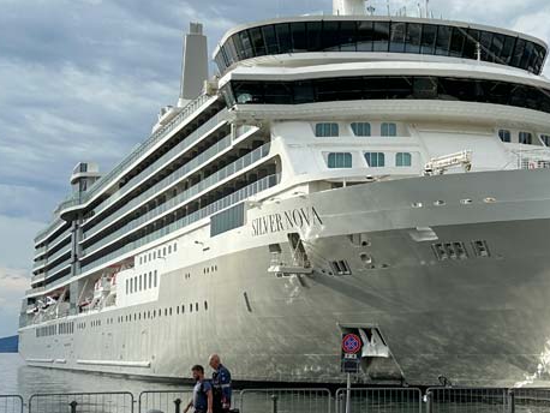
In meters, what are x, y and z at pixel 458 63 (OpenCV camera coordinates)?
(6.03, -4.74, 31.91)

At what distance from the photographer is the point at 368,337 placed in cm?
2930

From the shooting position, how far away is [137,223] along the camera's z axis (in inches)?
2026

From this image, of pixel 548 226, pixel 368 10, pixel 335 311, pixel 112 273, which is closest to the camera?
pixel 548 226

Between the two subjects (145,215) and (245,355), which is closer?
(245,355)

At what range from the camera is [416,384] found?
27.8m

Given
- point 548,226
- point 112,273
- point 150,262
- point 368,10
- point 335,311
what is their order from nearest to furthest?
point 548,226
point 335,311
point 368,10
point 150,262
point 112,273

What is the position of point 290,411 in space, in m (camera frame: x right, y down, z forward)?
(0.51, 6.78, 32.68)

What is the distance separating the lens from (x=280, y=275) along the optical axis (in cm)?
3013

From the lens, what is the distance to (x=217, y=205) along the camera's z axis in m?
37.5

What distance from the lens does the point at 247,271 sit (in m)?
32.5

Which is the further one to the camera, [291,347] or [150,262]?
[150,262]

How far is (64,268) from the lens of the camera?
76.3m

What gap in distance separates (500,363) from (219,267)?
40.5ft

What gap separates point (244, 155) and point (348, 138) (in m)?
6.93

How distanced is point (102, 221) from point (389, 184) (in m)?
40.5

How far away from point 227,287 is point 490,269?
11754mm

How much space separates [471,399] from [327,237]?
20.3 feet

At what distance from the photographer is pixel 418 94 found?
30.5m

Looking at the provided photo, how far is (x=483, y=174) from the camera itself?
24.6 meters

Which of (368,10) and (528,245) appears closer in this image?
(528,245)

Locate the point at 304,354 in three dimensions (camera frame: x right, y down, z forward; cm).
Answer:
(95, 475, 3157)

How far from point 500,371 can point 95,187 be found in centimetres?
4594
